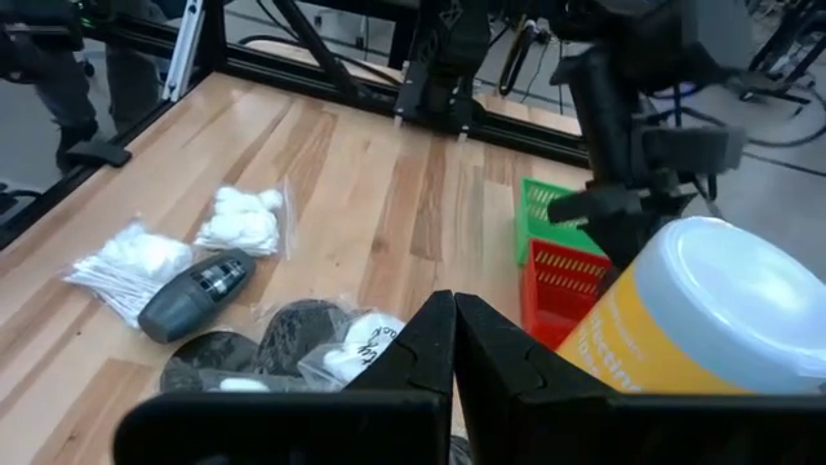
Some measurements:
Hit the white lid from its left side, as seen in the image: would it move toward the picture's middle?
(a) no
(b) yes
Answer:
a
If the white lid switched sides relative to the gripper, would it end up on the camera's left?
(a) yes
(b) no
Answer:
a
